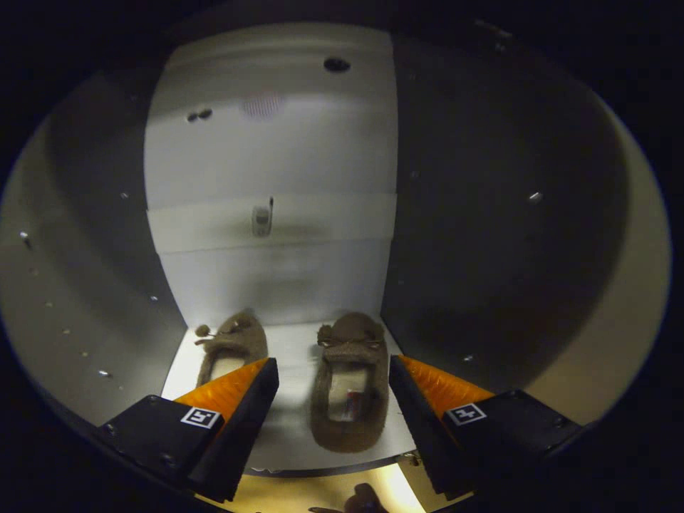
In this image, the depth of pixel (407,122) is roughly 23.3 centimetres.
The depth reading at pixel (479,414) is 5.9 centimetres.
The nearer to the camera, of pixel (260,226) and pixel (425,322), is pixel (425,322).
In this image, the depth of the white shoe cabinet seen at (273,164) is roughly 25.2 centimetres.
